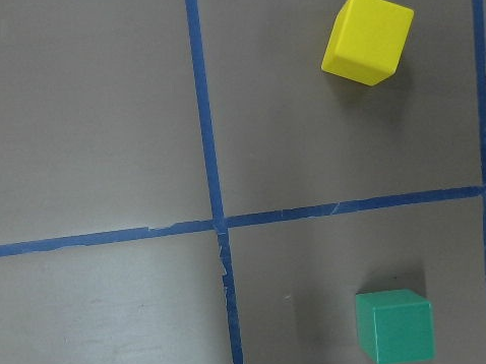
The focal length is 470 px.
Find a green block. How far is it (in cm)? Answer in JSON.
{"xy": [393, 319], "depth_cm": 38.7}
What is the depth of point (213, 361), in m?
0.437
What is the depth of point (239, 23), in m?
0.404
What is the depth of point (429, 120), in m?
0.419
